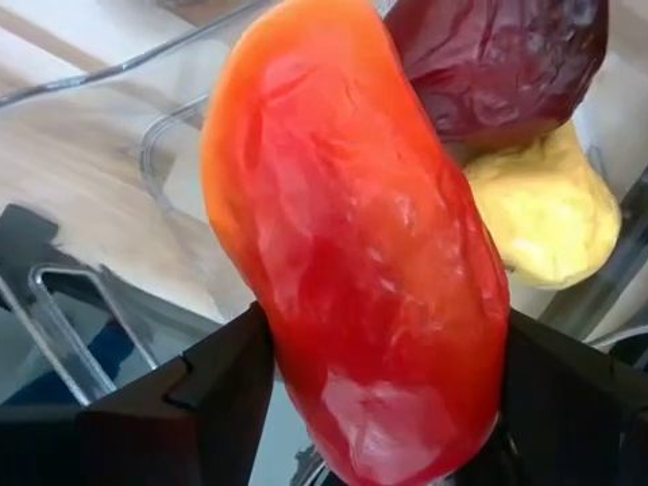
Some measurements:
Operator: Compute the depth of the glossy red-orange oblong fruit @ column 359, row 243 in camera coordinates.
A. 5.2in
B. 3.2in
Robot: B. 3.2in
Operator: The point at column 154, row 304 is how far from the camera?
A. 10.0in
B. 42.7in
C. 4.8in
D. 20.7in
Robot: A. 10.0in
Operator: Depth of the point at column 31, row 100 from the viewer?
A. 1.6in
B. 4.9in
C. 2.8in
D. 8.7in
Robot: D. 8.7in
